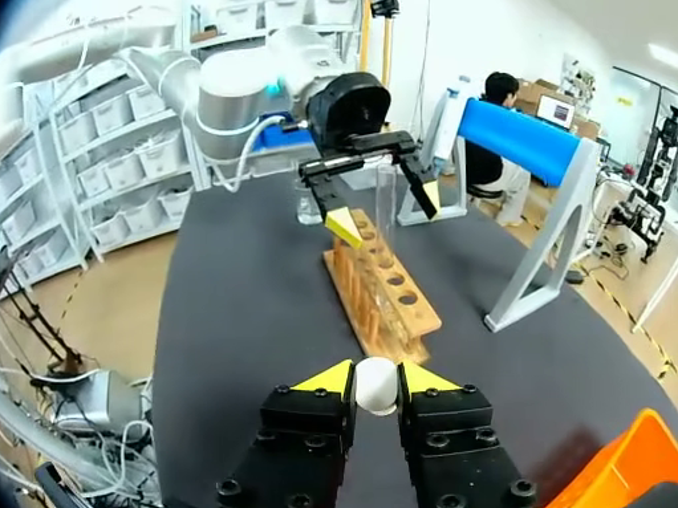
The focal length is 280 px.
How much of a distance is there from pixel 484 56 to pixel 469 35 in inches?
12.99

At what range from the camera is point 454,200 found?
63.5 centimetres

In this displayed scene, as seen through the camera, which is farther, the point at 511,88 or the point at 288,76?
the point at 511,88

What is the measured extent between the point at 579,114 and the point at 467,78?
15.954 feet

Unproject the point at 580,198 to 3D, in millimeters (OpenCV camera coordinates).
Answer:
(271, -68, 226)

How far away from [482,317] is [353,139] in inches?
11.67

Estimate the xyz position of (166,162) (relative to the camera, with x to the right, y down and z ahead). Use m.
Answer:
(-1.171, -0.604, 1.543)

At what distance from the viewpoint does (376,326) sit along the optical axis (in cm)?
32.8

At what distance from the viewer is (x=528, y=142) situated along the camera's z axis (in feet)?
0.889

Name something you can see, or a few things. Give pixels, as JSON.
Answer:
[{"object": "rack", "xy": [381, 292]}, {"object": "small white stopper", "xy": [376, 387]}]

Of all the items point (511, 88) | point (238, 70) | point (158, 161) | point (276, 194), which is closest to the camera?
point (238, 70)

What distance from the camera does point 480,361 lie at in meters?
0.303

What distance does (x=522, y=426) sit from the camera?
222mm

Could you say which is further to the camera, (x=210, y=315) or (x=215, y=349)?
(x=210, y=315)

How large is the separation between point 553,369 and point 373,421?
25.0 cm

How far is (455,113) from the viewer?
0.368 meters

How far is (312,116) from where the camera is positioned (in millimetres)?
292

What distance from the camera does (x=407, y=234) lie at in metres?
0.529
